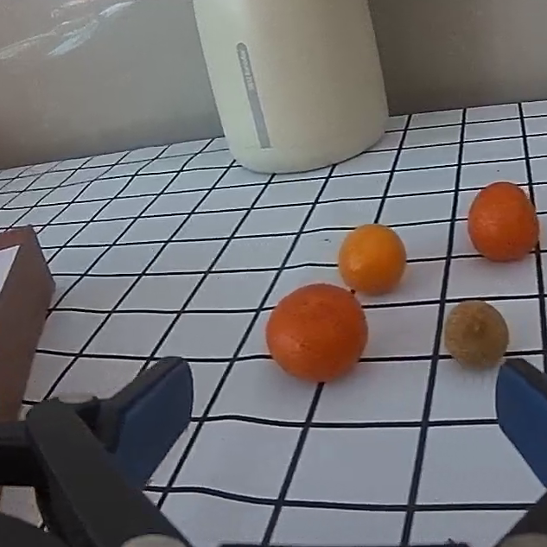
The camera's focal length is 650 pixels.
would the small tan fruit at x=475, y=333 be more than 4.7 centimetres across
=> no
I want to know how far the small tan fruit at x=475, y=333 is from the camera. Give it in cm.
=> Measured from the camera, the small tan fruit at x=475, y=333 is 24.2 centimetres away.
